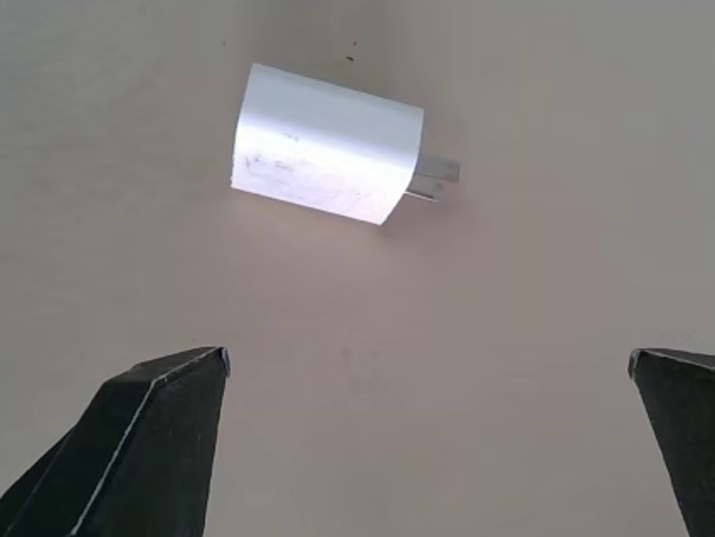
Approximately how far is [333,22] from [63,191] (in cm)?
10.5

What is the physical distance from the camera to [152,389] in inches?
2.96

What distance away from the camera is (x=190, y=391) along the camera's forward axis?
0.087 meters

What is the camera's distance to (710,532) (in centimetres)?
7.9

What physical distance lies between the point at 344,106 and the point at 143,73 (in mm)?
69

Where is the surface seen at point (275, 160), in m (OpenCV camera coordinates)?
(-0.022, -0.028, 0.178)

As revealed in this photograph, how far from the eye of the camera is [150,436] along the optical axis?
0.071 m

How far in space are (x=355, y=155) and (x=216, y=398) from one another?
92 millimetres

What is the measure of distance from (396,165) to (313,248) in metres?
0.038

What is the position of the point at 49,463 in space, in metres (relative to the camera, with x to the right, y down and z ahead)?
(-0.030, 0.019, 0.065)

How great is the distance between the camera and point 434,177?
21.3 cm

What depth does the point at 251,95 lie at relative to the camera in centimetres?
17.2

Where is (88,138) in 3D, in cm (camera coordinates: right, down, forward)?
(-7.7, -3.7, 19.4)

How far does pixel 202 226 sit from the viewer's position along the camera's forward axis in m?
0.194

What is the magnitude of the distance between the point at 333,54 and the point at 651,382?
6.38 inches

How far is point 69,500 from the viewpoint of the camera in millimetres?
61

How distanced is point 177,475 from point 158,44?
0.544ft

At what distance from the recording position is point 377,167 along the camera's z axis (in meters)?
0.177
